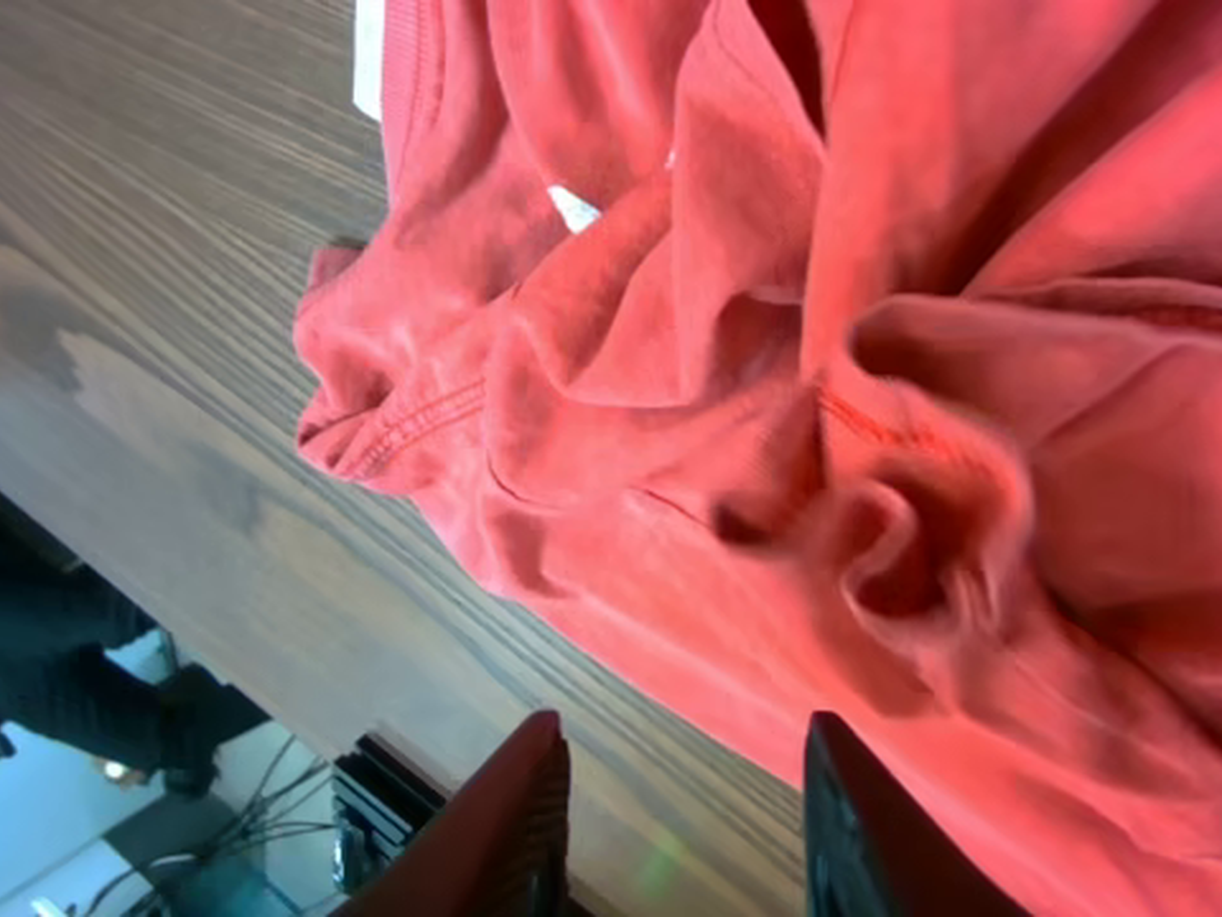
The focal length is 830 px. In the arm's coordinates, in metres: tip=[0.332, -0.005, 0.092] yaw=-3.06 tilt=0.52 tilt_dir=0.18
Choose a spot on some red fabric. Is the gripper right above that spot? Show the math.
Red fabric: pixel (963, 436)
Where the gripper would land: (896, 465)
Gap right in the picture ≈ 0.012 m
Gap up in the picture ≈ 0.010 m
Picture right, in the arm's axes = (cos(yaw), sin(yaw)) = (cos(-3.06), sin(-3.06)) = (-0.997, -0.082)
Picture up, in the arm's axes = (-sin(yaw), cos(yaw)) = (0.082, -0.997)
Move = gap right × picture right + gap up × picture up = 0.012 × (-0.997, -0.082) + 0.010 × (0.082, -0.997) = (-0.011, -0.011) m
Goal = tip + move = (0.332, -0.005) + (-0.011, -0.011) = (0.321, -0.016) m
Length of the move = √((-0.011)² + (-0.011)²) = 0.016 m
Lined up (within 0.02 m)? 0.016 < 0.02, so yes
